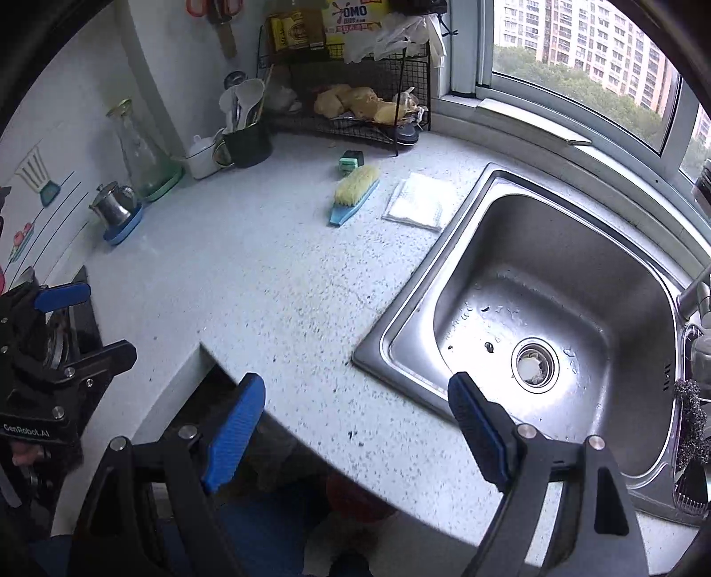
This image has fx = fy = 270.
Operator: quick q: the sink drain at pixel [531, 369] farther from cam than the steel sink at pixel [409, 311]?
a: No
b: Yes
Robot: b: Yes
Operator: What is the distance between the camera and point [481, 280]?
a: 23.5cm
b: 47.3cm
Robot: b: 47.3cm
Operator: Distance between the steel sink at pixel [409, 311] and the sink drain at pixel [531, 369] please
a: 31.0cm
b: 16.2cm
Robot: a: 31.0cm
Operator: What depth would a depth sensor at the camera report for point [421, 423]?
a: 46.4cm
b: 12.5cm
c: 19.4cm
d: 30.0cm
Robot: c: 19.4cm
Operator: Where along the depth axis is point [373, 347], counting from the camera?
a: 22.9cm
b: 14.1cm
Robot: a: 22.9cm
Operator: Determine whether point [320, 143] is located at a distance greater than 90cm from the camera.
a: Yes
b: No
Robot: b: No
Operator: what's the gap in depth from point [313, 357] to point [286, 290]
a: 4.5cm
b: 7.7cm
Robot: a: 4.5cm
